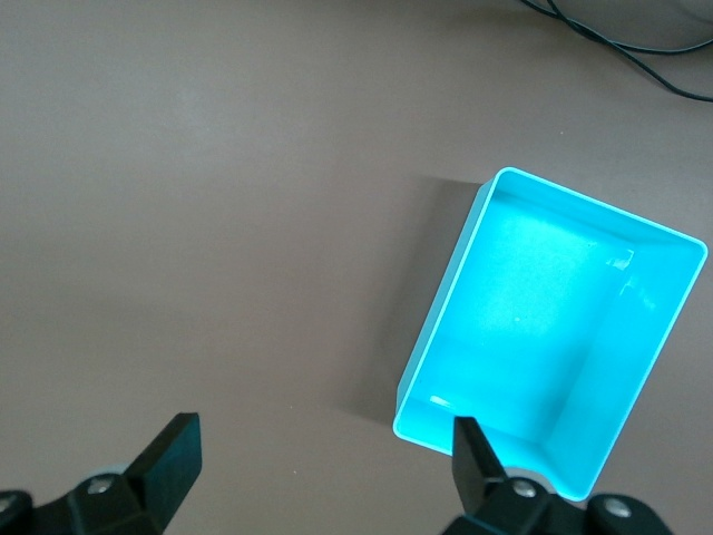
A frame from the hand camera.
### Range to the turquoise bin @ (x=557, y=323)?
It's about 57.0cm away.

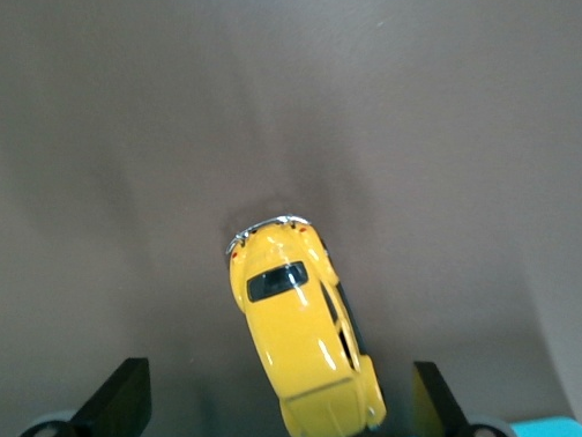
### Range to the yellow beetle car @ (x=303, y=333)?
It's about 19.1cm away.

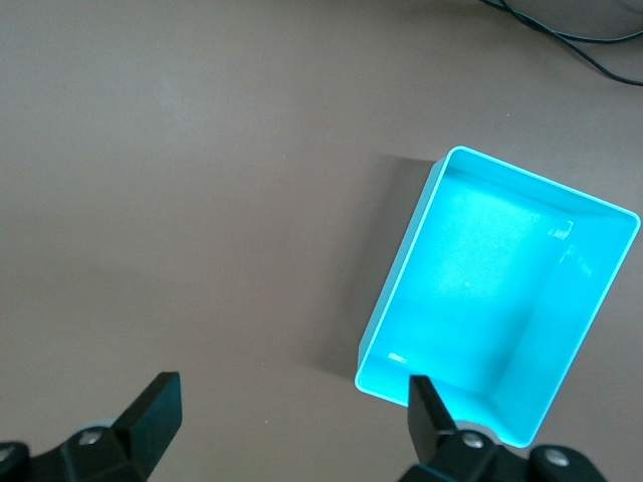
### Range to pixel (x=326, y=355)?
It's about 59.1cm away.

